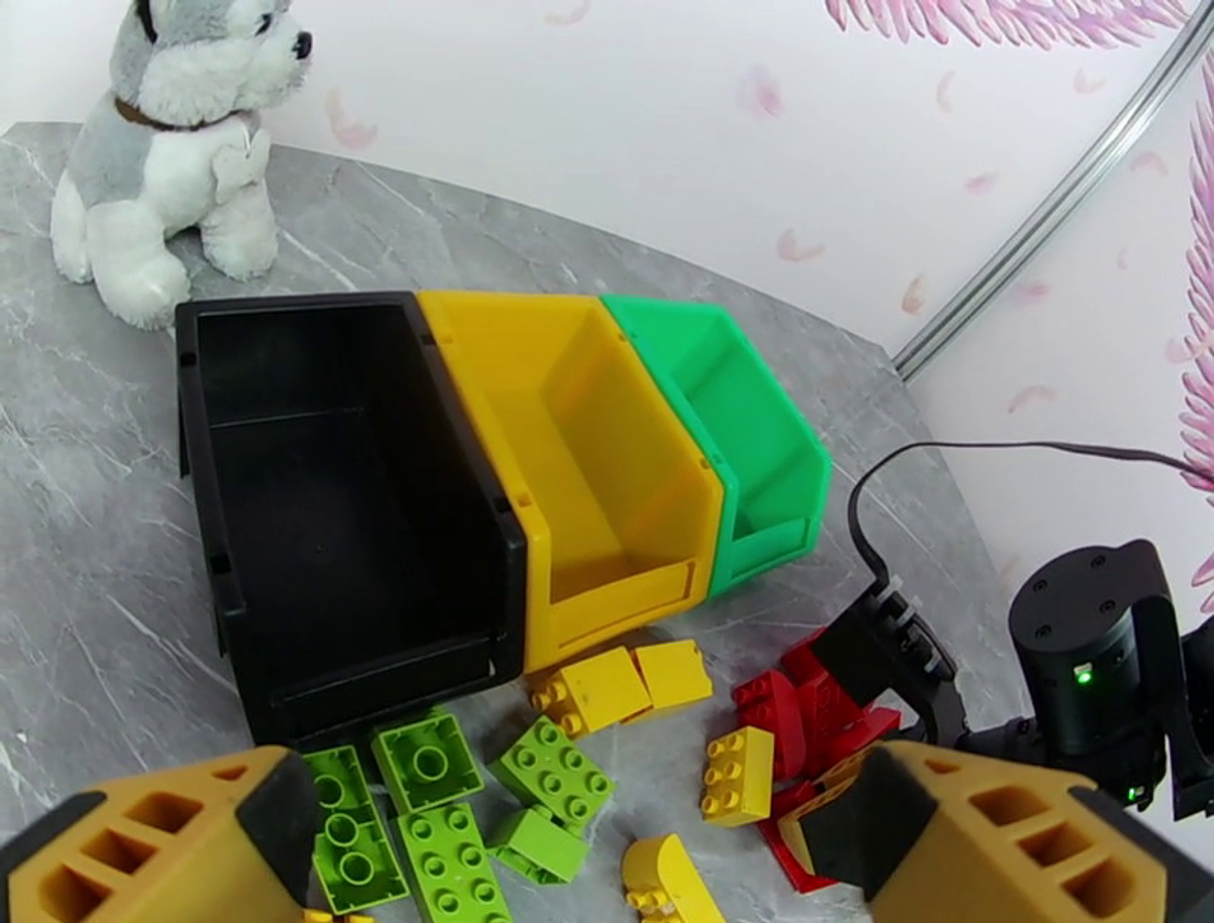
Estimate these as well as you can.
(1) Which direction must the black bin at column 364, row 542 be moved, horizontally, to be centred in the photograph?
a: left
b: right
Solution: b
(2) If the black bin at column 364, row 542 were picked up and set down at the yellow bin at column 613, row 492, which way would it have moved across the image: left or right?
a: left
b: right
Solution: b
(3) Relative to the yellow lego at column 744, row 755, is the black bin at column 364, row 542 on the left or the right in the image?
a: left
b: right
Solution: a
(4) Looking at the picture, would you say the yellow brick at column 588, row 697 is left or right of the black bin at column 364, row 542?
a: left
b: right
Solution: b
